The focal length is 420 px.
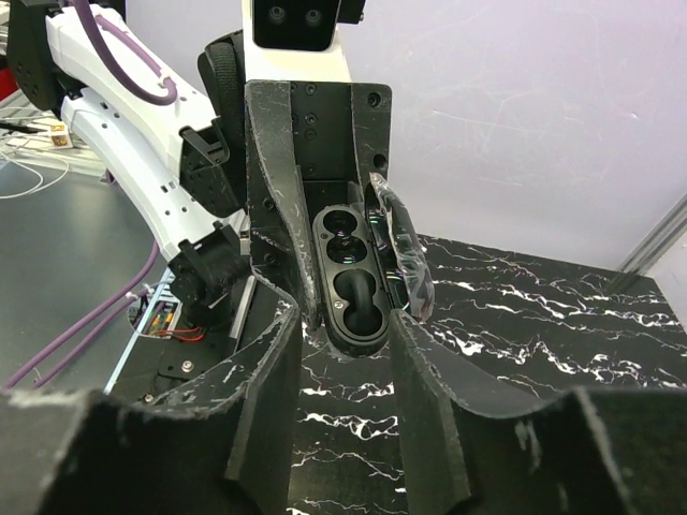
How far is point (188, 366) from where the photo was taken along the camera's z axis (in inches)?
20.27

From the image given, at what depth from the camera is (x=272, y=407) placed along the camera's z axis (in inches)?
3.68

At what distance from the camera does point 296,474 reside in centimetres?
45.9

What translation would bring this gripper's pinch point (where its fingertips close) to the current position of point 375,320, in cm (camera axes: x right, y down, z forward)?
(1.2, 0.2, 0.8)

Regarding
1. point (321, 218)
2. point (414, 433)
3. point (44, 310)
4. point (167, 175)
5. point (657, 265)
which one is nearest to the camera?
point (414, 433)

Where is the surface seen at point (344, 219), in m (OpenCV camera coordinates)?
(-0.002, -0.019, 0.188)

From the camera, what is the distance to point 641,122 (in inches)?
25.53

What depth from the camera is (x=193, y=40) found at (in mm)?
639

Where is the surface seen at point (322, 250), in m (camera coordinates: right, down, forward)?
(-0.010, -0.005, 0.173)

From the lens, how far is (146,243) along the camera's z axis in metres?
0.650

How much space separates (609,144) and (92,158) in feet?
2.956

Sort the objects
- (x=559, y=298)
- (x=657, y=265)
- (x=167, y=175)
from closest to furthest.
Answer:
(x=167, y=175) → (x=559, y=298) → (x=657, y=265)

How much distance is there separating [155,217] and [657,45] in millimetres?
693

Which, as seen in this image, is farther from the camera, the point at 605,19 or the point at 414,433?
the point at 605,19

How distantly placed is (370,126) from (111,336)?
0.478 metres

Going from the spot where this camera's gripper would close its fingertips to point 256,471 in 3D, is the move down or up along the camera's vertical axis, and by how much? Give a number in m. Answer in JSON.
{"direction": "down", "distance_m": 0.020}

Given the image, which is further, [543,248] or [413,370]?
[543,248]

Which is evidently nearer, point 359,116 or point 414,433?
point 414,433

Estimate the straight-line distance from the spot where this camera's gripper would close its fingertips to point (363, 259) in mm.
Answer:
32

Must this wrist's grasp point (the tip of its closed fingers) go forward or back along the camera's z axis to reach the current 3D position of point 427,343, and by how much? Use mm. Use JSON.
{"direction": "back", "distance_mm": 43}

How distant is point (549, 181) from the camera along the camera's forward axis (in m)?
0.736

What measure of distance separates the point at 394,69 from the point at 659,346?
24.72 inches

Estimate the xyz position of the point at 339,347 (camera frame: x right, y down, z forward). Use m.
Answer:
(-0.003, 0.032, 0.157)

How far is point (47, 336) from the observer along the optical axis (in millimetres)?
516

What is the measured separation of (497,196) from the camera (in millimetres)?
766

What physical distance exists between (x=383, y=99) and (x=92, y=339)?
495 mm

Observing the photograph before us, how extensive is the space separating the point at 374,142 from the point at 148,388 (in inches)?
16.86
